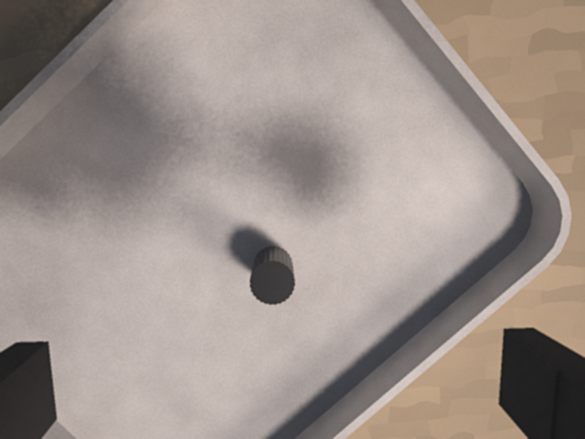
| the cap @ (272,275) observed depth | 16.9 cm. |
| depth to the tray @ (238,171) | 19.2 cm. |
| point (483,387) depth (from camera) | 21.3 cm. |
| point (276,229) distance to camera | 19.6 cm. |
